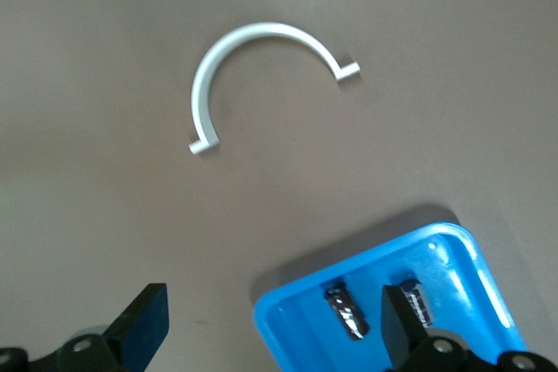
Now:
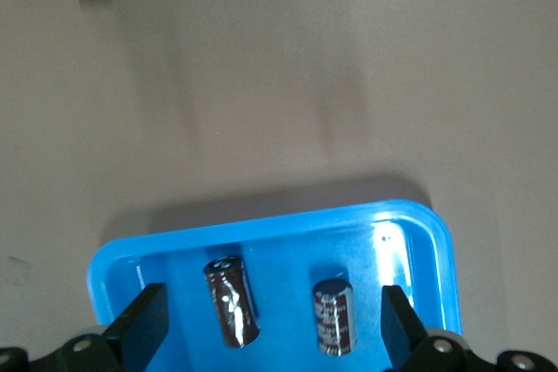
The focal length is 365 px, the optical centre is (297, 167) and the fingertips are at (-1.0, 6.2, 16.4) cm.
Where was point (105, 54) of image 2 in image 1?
[224, 182]
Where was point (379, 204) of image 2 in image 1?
[423, 228]
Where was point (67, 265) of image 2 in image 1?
[233, 318]
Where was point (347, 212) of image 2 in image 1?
[404, 238]
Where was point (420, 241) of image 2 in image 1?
[455, 244]
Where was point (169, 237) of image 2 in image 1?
[299, 285]
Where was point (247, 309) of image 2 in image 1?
[356, 314]
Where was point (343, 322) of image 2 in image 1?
[422, 306]
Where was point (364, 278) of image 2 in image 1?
[426, 274]
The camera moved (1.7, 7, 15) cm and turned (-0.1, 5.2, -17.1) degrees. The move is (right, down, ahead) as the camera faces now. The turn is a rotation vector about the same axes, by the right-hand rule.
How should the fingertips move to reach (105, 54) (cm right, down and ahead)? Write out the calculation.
Match in image 1: (224, 182)
Lens distortion: small
Corrected for the turn = (224, 182) rotated by (0.1, -5.2, 17.1) degrees = (188, 154)
Parallax in y = 154 - 54 = 100 px
Pixels from centre = 154 - 167 = -13 px
Depth = (focal length × move down - pixels from centre × move ahead) / parallax = (365 × 7 - (-13) × 15) / 100 = (2555 - (-195)) / 100 = 2750 / 100 = 27.5 cm
Right of the camera ≈ -14.6 cm
Down from the camera ≈ -8.6 cm
Offset = (right, down, depth) - fingertips = (-14.6, -8.6, 27.5) - (-1.0, 6.2, 16.4) = (-13.6, -14.8, 11.1) cm
If I closed now, would that point be between the fingertips? no
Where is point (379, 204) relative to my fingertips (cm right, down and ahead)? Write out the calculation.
Match in image 1: (423, 228)
Lens distortion: small
Corrected for the turn = (423, 228) rotated by (0.1, -5.2, 17.1) degrees = (365, 255)
Parallax in y = 255 - 204 = 51 px
Pixels from centre = 255 - 167 = 88 px
Depth = (focal length × move down - pixels from centre × move ahead) / parallax = (365 × 7 - 88 × 15) / 51 = (2555 - 1320) / 51 = 1235 / 51 = 24.2 cm
Right of the camera = (x - centre x) × depth / focal length = (379 - 297) × 24.2 / 365 = 5.4 cm
Down from the camera = (y - centre y) × depth / focal length = (204 - 167) × 24.2 / 365 = 2.5 cm
Offset = (right, down, depth) - fingertips = (5.4, 2.5, 24.2) - (-1.0, 6.2, 16.4) = (6.4, -3.7, 7.8) cm
If I closed now, would that point be between the fingertips? no
